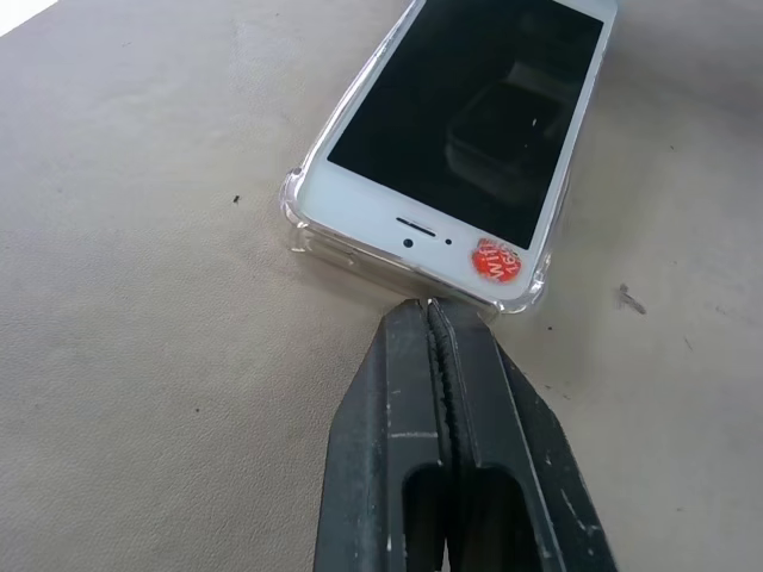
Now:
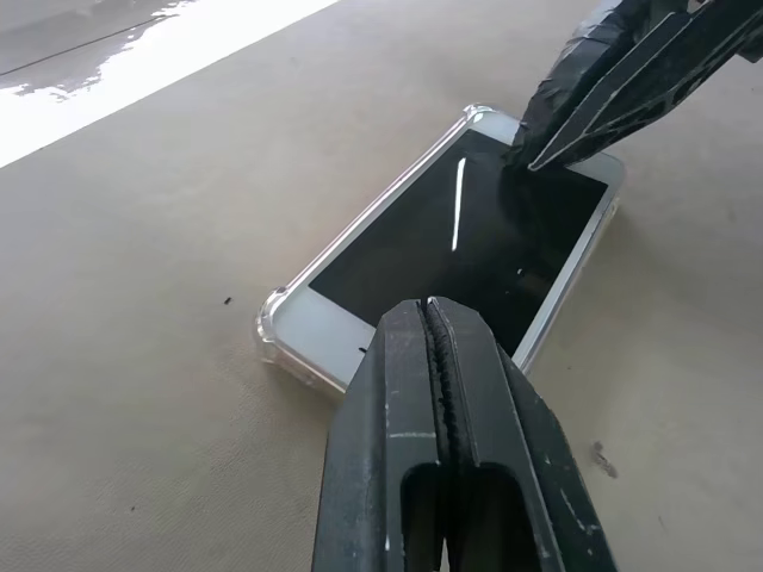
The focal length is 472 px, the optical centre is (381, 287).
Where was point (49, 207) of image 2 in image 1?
[5, 122]
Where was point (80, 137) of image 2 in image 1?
[13, 40]
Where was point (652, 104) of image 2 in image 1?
out of view
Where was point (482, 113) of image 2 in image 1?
out of view
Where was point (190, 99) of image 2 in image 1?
out of view
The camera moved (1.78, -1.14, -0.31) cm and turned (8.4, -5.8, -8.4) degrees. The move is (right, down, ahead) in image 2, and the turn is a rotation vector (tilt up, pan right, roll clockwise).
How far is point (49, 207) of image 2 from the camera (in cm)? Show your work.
Match in image 1: (5, 122)
Lens distortion: too large to triangulate
Depth by eye ≈ 11.9 cm
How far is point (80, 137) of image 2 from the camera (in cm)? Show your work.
Match in image 1: (13, 40)
Lens distortion: small
With the camera's turn undone = (13, 40) rotated by (-8.4, 5.8, 8.4) degrees = (134, 94)
Disparity in x = 134 − 80 = 54 px
Pixels from centre = 134 − 381 = -247 px
Depth = (focal length × move right − pixels from centre × move ahead) ÷ disparity = (472 × 1.78 − (-247) × (-0.31)) ÷ 54 = (840.16 − 76.57) ÷ 54 = 763.59 ÷ 54 = 14.1 cm
